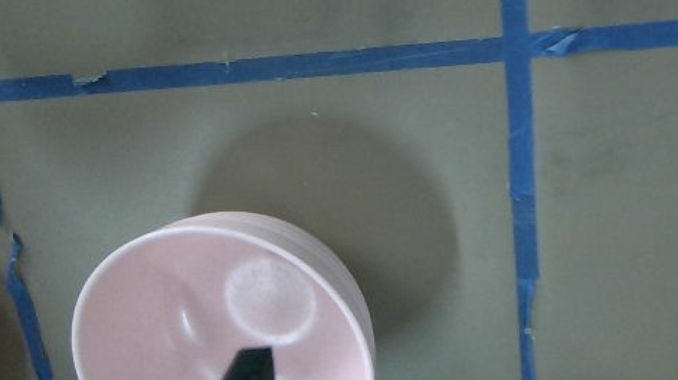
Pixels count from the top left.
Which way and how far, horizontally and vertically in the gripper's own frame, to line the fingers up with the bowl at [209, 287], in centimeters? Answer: left by 10.7 cm, then down by 2.9 cm
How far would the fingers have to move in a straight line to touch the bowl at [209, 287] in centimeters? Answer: 17.0 cm
